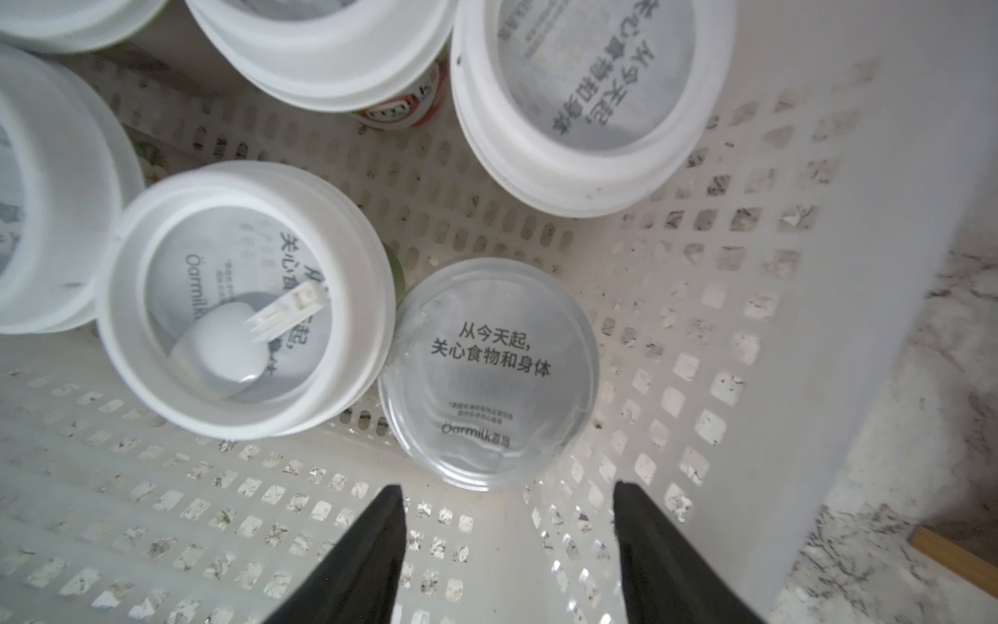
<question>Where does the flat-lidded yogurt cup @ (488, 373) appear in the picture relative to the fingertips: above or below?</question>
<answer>above</answer>
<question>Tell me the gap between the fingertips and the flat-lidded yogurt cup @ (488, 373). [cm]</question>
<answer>3.5</answer>
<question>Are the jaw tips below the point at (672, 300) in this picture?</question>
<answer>yes</answer>
